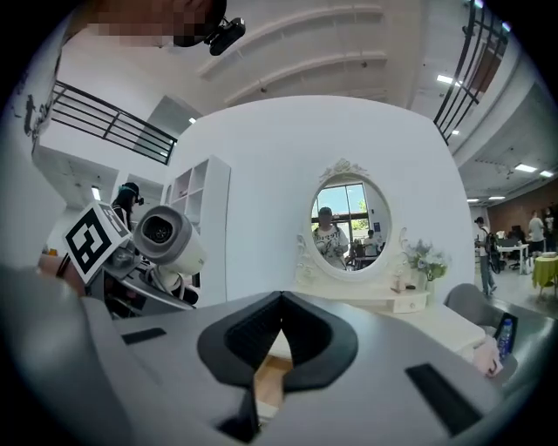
[INFO] which farther the point at [284, 150] vs the point at [246, 137]: the point at [246, 137]
[INFO] which farther the point at [219, 231] vs the point at [296, 149]: the point at [219, 231]
[INFO] the point at [301, 213] camera distance: 82.2 cm
[INFO] 3D distance between the point at [246, 137] and the point at [301, 213]: 105.9 cm
